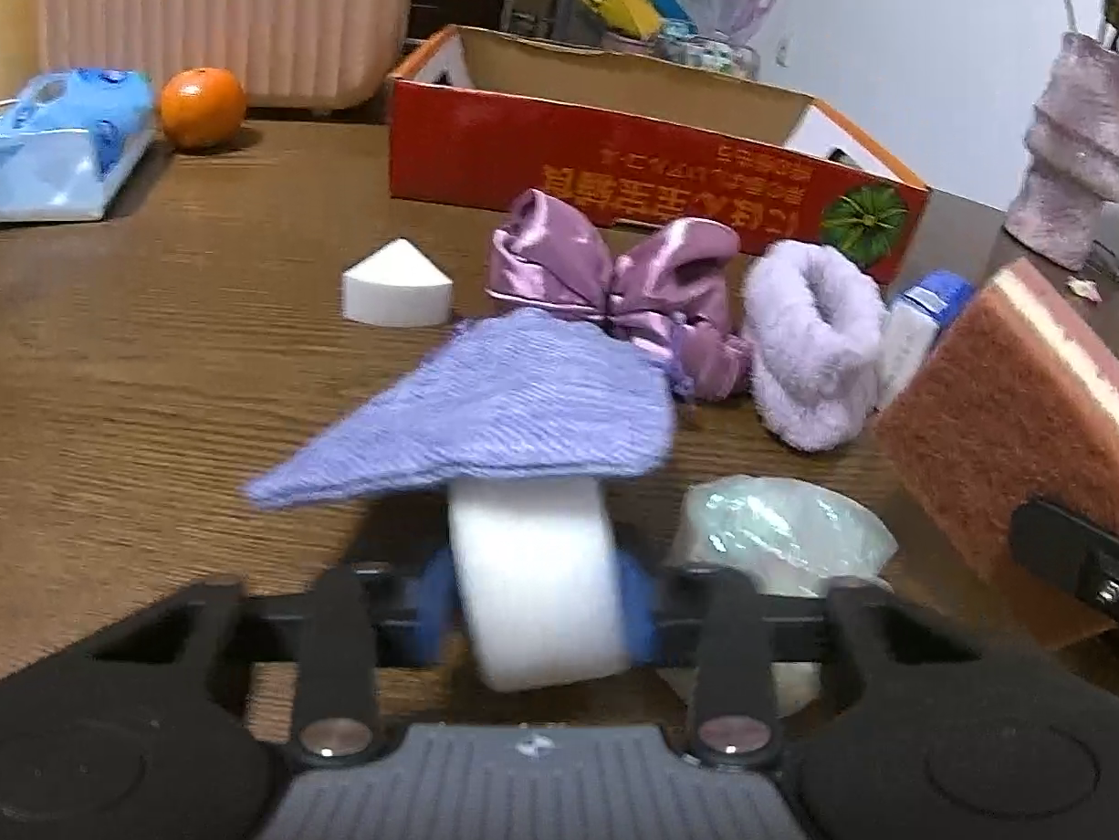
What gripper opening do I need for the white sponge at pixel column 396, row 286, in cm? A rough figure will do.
5

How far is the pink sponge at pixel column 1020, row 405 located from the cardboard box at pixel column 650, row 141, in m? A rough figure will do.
0.26

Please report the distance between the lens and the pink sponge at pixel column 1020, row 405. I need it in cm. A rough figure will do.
14

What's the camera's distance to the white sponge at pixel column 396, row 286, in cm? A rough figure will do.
27

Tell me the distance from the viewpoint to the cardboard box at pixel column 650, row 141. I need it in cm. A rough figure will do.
36

